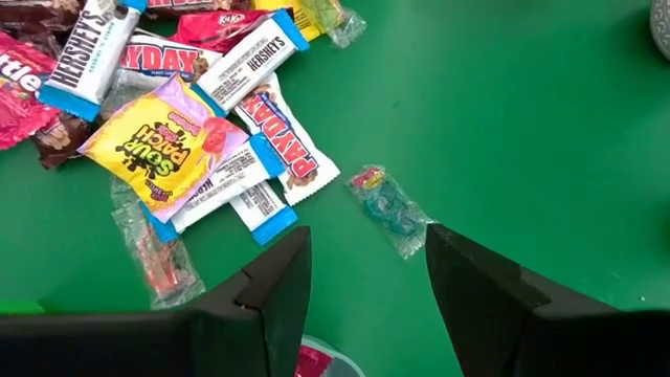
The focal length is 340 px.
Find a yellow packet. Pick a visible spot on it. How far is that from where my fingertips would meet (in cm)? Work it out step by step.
Where the fingertips would meet: pixel (367, 245), depth ≈ 10.9 cm
Yellow packet: pixel (163, 141), depth ≈ 22.1 cm
Ahead = object depth − fingertip depth = 22.1 − 10.9 = 11.2 cm
Right of the fingertips ≈ -12.1 cm
Down from the fingertips ≈ -4.8 cm
Total distance = √(ahead² + right² + down²) = √(11.2² + (-12.1)² + (-4.8)²) = 17.2 cm
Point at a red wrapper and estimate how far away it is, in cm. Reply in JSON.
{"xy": [213, 30], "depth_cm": 24.3}
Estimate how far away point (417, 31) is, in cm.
29.2
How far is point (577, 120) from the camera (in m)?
0.298
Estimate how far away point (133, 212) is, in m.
0.229
